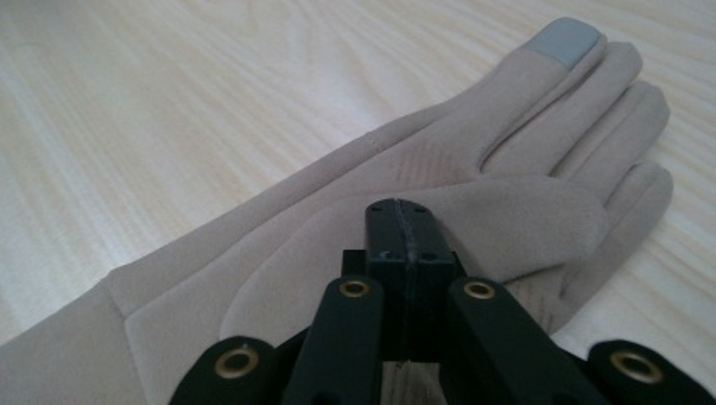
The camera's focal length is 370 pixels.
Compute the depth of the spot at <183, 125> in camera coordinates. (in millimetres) 146 millimetres
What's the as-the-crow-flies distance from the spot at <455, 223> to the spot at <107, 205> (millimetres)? 123 millimetres
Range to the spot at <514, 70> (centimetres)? 13.7 centimetres
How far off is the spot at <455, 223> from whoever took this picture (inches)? 3.9 inches
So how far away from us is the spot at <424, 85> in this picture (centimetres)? 14.9 centimetres
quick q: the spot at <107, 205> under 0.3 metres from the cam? Yep
